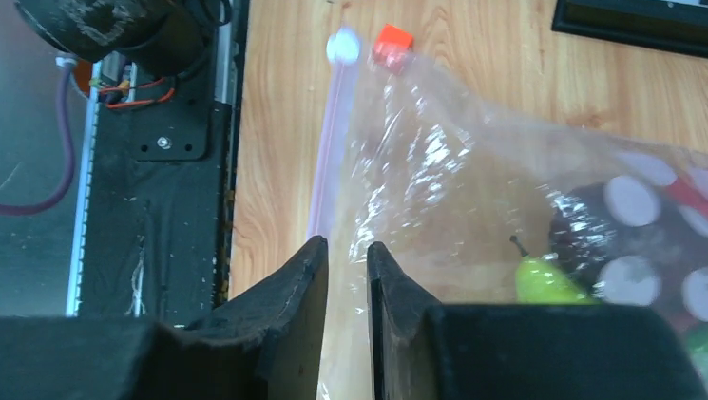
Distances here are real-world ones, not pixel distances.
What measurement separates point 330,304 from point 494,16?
0.894ft

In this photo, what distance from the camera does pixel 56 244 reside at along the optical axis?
1.174 ft

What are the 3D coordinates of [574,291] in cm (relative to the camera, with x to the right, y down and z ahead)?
(12.1, 5.0, 21.9)

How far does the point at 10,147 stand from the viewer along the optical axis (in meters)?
0.38

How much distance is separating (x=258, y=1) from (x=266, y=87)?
8.3 cm

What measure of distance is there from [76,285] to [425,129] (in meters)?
0.32

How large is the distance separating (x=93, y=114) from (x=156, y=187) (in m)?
0.10

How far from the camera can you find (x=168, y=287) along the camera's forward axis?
1.118ft

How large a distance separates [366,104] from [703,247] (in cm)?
24.1

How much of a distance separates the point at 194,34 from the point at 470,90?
22.7cm

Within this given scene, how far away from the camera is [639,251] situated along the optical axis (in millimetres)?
211

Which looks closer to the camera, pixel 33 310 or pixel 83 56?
pixel 83 56

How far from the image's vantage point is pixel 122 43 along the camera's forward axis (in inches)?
10.31

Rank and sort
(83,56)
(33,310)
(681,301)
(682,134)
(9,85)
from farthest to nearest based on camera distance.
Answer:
(9,85) → (33,310) → (682,134) → (83,56) → (681,301)

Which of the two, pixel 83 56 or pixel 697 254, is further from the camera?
pixel 83 56

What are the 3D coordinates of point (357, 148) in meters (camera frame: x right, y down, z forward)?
(0.003, -0.042, 0.336)

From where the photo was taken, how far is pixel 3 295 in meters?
0.36

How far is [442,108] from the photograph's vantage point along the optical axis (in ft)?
1.09

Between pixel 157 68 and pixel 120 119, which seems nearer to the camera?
pixel 157 68

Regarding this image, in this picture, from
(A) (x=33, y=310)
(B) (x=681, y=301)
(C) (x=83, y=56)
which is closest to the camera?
(B) (x=681, y=301)

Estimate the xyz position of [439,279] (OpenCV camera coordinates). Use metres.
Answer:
(0.066, 0.061, 0.313)

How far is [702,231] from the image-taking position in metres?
0.20

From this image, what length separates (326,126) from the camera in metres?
0.34
